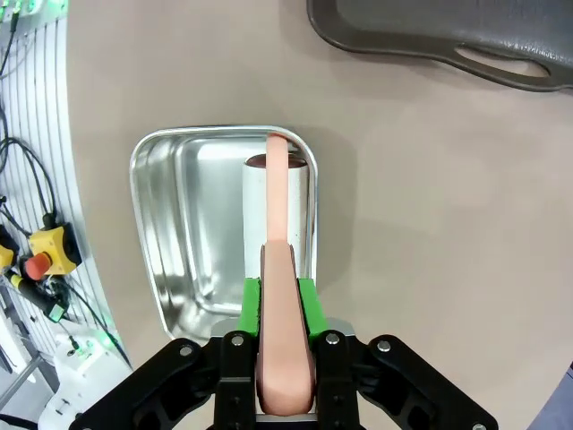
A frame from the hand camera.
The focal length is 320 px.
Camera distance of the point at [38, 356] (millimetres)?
694 mm
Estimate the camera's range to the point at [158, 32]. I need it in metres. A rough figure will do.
0.22 m
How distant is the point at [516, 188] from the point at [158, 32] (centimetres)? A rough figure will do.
32 cm
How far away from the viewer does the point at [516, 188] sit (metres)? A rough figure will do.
0.22 m
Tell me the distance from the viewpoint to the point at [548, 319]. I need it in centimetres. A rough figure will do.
26 cm
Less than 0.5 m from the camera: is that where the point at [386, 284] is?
Yes
